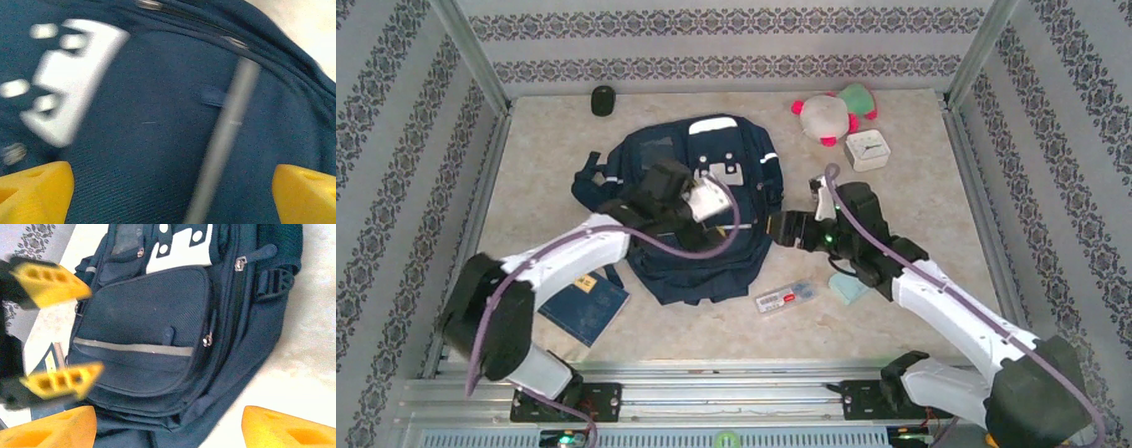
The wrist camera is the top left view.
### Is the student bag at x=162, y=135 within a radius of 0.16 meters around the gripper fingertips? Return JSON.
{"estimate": true}

